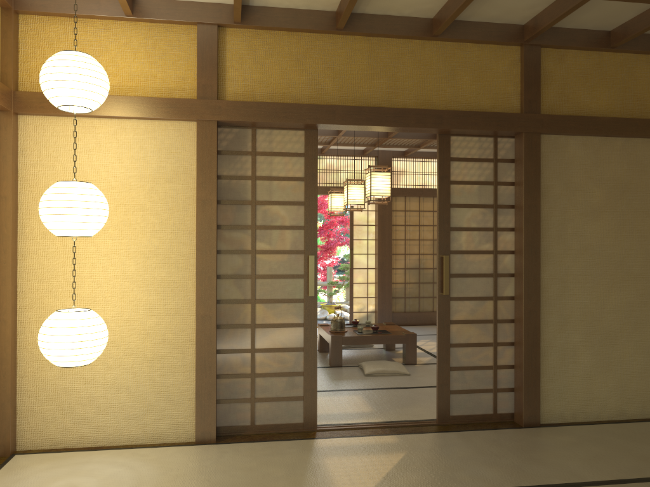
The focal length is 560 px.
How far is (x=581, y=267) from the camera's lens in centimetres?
439

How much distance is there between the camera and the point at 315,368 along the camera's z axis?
4.17m

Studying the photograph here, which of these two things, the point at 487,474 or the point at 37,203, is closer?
the point at 487,474

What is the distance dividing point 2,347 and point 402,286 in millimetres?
6968

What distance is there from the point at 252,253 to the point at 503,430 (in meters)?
2.25

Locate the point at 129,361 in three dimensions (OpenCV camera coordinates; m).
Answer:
(-1.34, 0.80, 3.84)

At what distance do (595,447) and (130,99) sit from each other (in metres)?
3.91

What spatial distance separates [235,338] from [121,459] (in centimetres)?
107

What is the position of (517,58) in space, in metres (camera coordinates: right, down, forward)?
(1.47, -1.42, 4.31)

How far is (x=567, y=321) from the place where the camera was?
4370 millimetres

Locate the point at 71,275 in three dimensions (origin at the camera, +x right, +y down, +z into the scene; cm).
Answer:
(-171, 22, 379)

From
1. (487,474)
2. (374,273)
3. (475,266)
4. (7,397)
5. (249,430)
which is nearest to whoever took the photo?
(487,474)

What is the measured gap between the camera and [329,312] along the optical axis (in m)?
11.5

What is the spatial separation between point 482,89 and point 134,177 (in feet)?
8.65

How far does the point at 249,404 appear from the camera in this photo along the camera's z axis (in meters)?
4.10

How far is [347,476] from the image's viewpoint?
330cm

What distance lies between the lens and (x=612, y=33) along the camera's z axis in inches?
171

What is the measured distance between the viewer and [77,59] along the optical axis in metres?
3.03

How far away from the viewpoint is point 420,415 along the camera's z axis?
4.51m

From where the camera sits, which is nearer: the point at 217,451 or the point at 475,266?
the point at 217,451

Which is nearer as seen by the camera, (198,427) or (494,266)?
(198,427)

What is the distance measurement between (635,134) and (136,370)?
412 centimetres

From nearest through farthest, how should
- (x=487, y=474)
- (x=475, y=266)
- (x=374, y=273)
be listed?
(x=487, y=474)
(x=475, y=266)
(x=374, y=273)
